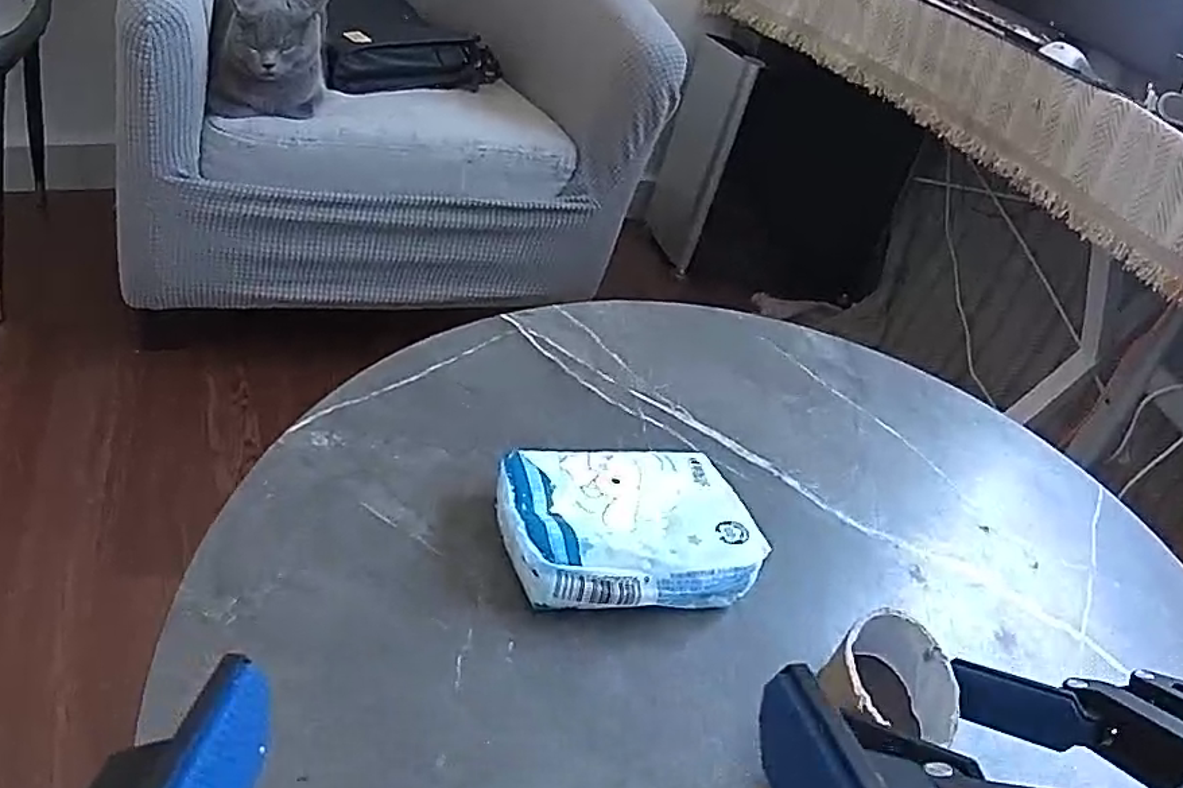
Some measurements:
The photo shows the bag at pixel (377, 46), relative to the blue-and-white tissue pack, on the left.
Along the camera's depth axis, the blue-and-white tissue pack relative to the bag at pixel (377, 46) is closer.
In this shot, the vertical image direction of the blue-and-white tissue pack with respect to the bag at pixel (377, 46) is down.
